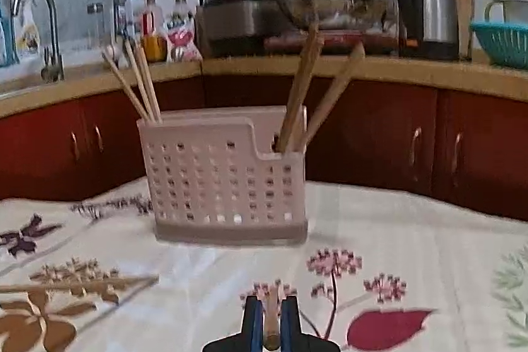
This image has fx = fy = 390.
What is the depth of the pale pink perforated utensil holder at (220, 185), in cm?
45.3
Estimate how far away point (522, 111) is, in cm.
52.6
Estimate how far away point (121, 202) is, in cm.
60.7
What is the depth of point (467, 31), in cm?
95.3
